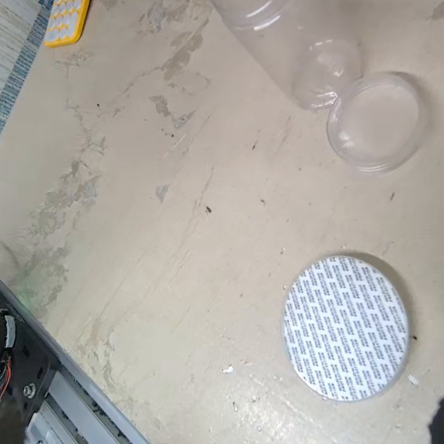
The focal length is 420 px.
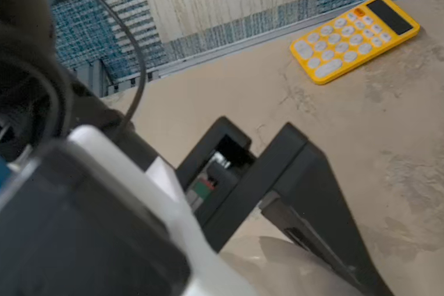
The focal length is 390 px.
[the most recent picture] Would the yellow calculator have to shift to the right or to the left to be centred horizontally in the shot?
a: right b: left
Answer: b: left
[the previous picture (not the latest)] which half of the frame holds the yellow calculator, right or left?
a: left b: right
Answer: a: left
